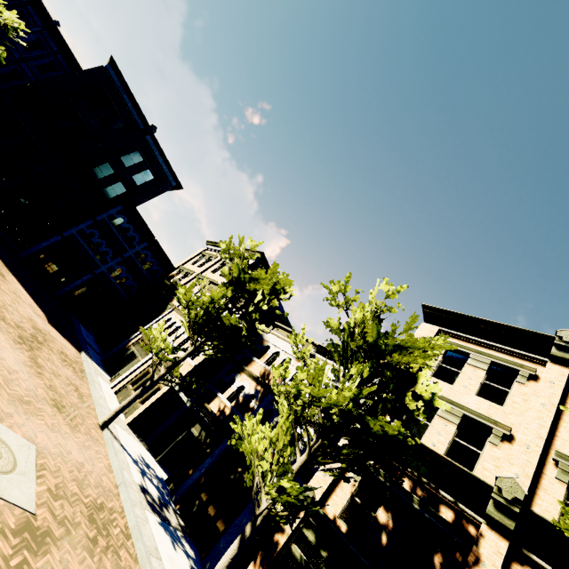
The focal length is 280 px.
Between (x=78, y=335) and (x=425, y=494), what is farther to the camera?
(x=78, y=335)

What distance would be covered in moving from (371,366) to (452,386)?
21.4 feet

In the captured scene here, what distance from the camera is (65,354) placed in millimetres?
14555

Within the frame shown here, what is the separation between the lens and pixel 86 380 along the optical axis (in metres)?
14.5

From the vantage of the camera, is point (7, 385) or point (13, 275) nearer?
point (7, 385)

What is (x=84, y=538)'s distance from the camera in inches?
237

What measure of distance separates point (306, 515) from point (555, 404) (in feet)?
32.6

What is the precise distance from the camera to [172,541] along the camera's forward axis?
29.9 feet

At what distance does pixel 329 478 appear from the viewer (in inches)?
434

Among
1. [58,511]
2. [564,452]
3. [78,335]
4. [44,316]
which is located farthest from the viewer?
[78,335]

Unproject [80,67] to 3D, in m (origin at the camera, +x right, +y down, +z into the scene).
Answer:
(-18.71, -19.94, 26.09)

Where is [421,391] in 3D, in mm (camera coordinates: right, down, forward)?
(3742, 2918, 7750)

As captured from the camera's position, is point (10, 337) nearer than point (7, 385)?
No

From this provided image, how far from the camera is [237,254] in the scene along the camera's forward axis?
13.8m

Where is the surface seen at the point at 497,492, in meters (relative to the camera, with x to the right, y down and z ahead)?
(6.48, 6.34, 8.66)

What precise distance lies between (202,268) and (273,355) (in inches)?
606

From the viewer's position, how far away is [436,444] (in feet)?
35.6

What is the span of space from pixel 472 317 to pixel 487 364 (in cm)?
251

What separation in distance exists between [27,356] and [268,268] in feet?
61.4

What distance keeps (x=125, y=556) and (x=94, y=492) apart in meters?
1.83

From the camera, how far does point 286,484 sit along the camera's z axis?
21.9 feet

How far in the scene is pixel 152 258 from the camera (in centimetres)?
2958

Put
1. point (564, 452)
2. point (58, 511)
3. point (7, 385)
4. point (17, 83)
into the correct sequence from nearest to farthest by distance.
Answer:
point (58, 511) < point (7, 385) < point (564, 452) < point (17, 83)
